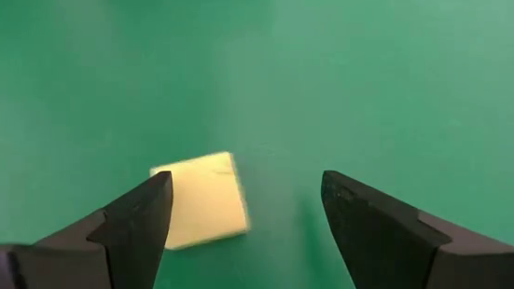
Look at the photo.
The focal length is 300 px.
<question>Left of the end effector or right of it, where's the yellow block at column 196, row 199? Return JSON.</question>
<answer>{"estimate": "left"}</answer>
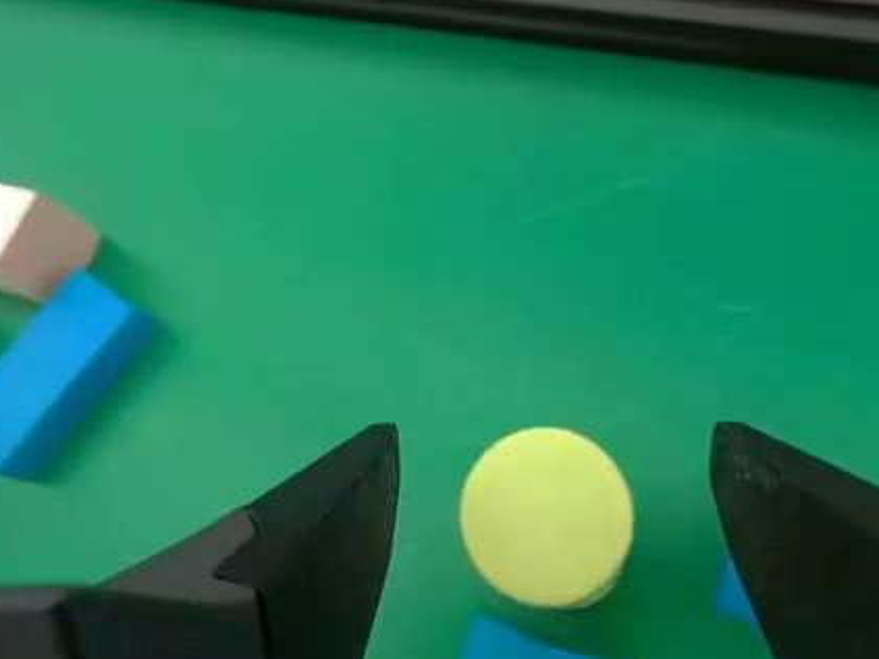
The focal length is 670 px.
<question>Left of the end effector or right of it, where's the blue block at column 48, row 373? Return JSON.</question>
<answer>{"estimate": "left"}</answer>
